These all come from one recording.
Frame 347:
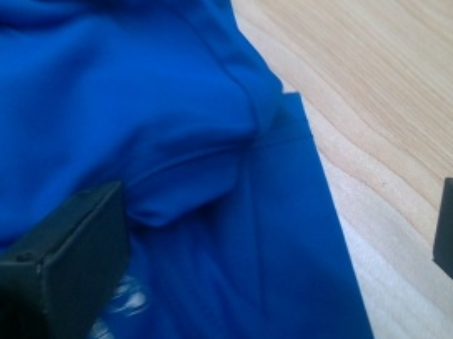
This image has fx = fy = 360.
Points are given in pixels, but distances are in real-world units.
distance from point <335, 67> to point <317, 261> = 9.8cm
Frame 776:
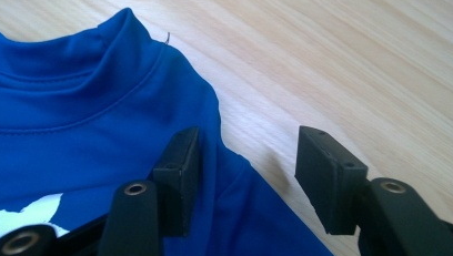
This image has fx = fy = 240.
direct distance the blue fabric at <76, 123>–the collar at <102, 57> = 2.9cm
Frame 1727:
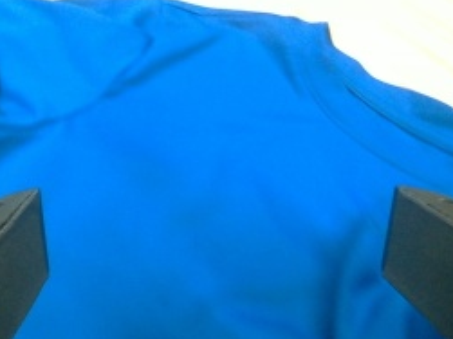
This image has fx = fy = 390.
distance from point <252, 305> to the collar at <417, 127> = 13.6cm
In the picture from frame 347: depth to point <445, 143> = 15.6cm
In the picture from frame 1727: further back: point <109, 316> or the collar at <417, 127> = the collar at <417, 127>
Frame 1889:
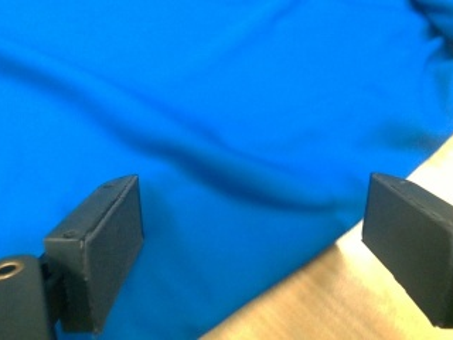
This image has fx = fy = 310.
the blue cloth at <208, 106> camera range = 13.9cm
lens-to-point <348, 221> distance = 11.2cm
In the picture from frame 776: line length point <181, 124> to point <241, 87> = 4.4cm
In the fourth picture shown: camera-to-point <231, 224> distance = 11.0cm
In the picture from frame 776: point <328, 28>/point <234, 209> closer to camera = point <234, 209>
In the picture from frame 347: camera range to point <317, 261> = 10.8cm
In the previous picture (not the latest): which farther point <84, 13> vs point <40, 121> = point <84, 13>
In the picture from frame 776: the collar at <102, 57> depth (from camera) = 9.9cm
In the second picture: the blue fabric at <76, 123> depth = 9.2cm
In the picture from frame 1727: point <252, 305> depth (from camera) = 15.5cm
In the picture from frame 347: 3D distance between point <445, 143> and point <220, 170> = 10.8cm
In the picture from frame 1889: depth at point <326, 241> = 10.8cm
